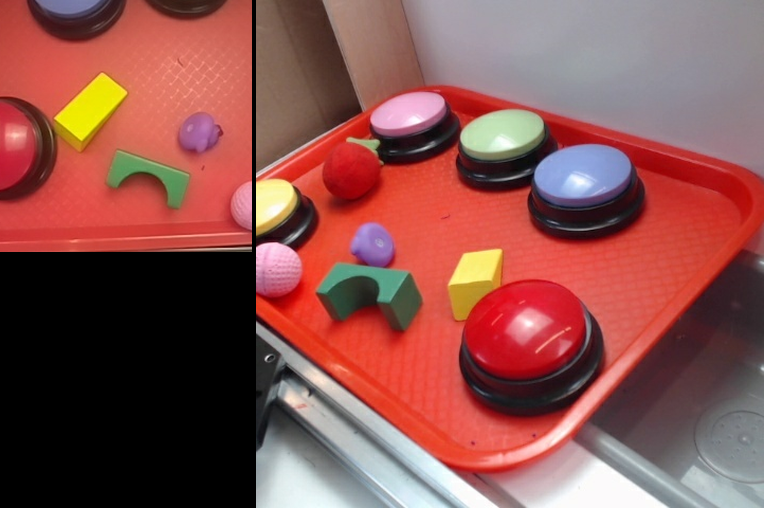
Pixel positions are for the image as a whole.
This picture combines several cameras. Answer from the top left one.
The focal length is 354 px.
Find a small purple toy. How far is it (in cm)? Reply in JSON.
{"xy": [200, 131], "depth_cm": 27.6}
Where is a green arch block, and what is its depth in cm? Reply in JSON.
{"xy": [150, 167], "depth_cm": 27.1}
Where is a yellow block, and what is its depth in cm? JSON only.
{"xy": [90, 108], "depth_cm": 28.7}
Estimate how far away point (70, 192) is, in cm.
29.6
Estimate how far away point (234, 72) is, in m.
0.303
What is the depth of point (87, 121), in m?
0.283
